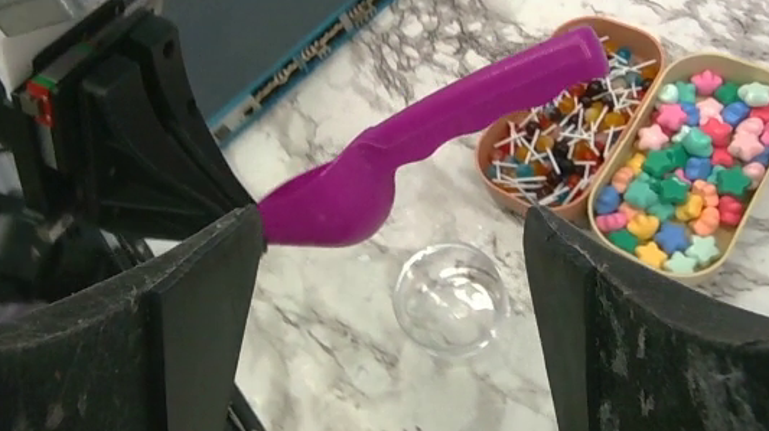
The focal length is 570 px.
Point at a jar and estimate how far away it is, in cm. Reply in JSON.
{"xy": [450, 300], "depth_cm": 46.8}
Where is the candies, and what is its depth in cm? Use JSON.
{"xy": [696, 178], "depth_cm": 43.7}
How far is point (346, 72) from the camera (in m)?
0.62
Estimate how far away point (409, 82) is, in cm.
58.5
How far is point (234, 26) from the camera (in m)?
0.64
